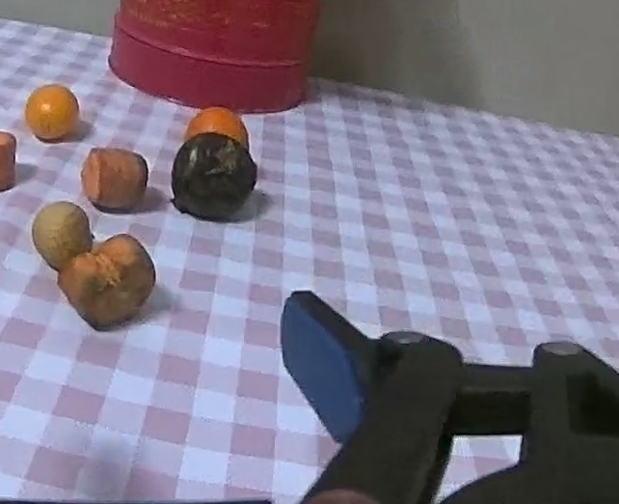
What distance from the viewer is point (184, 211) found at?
35.4 centimetres

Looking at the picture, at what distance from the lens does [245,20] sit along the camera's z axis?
0.459m

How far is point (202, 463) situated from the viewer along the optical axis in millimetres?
224

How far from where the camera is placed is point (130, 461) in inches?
8.52

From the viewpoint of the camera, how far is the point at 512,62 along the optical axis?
2.062ft

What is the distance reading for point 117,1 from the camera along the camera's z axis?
0.592m

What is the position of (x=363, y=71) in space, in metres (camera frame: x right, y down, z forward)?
(0.051, -0.158, 0.628)

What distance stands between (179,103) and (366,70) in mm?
214

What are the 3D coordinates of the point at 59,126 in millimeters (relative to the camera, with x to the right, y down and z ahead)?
(-139, -69, 379)

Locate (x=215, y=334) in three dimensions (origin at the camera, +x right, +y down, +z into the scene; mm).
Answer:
(-36, 33, 283)

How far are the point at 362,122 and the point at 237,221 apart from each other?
0.200 meters

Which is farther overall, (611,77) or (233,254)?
(611,77)

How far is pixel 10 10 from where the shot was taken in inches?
23.26

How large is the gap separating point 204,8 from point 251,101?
0.241 feet

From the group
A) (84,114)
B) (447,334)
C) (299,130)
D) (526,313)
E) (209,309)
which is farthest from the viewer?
(299,130)

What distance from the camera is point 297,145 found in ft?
1.521

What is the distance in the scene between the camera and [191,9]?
1.483 ft

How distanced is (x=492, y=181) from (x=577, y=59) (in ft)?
0.741

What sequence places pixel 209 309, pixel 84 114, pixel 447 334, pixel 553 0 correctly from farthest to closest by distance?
pixel 553 0 > pixel 84 114 > pixel 447 334 > pixel 209 309

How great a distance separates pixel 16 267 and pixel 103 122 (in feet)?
0.557

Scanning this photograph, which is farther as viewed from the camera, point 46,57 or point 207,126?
point 46,57

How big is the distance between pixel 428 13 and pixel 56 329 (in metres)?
0.466

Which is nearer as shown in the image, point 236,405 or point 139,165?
point 236,405
